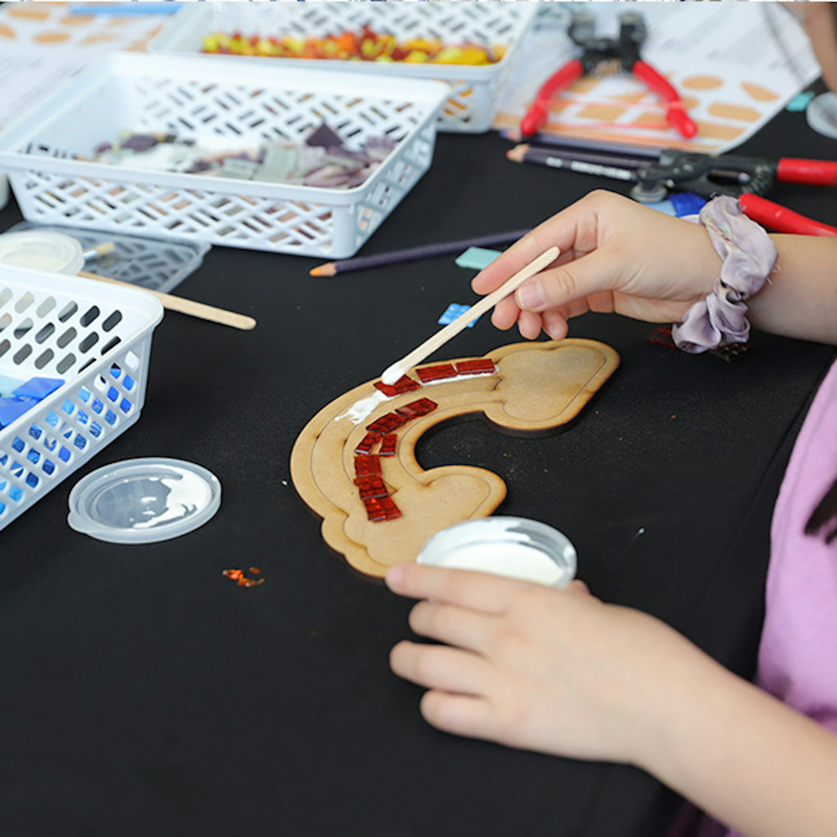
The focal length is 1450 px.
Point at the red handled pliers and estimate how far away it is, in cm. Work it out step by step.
Pixel: (608, 65)
Endpoints: (547, 79), (673, 87)
Size in pixels = sqrt((673 - 547)^2 + (87 - 79)^2) = 126 px
True size ≈ 9.6 cm
Depth = focal length * true size / size in pixels = 1450 * 9.6 / 126 = 110.5 cm
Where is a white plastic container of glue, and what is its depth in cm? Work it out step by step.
Pixel: (505, 549)
Endpoints: (426, 542), (575, 557)
Size in pixels = sqrt((575 - 426)^2 + (557 - 542)^2) = 150 px
True size ≈ 6.7 cm
Depth = focal length * true size / size in pixels = 1450 * 6.7 / 150 = 64.8 cm
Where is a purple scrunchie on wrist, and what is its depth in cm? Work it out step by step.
Pixel: (732, 281)
Endpoints: (708, 350), (737, 201)
Size in pixels = sqrt((737 - 708)^2 + (350 - 201)^2) = 152 px
True size ≈ 8.0 cm
Depth = focal length * true size / size in pixels = 1450 * 8.0 / 152 = 76.3 cm
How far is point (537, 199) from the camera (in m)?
0.939
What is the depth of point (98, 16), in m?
1.246
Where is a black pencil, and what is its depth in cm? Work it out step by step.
Pixel: (415, 253)
Endpoints: (308, 271), (527, 231)
Size in pixels = sqrt((527 - 308)^2 + (271 - 231)^2) = 223 px
True size ≈ 13.4 cm
Depth = focal length * true size / size in pixels = 1450 * 13.4 / 223 = 87.1 cm
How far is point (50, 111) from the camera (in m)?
0.944
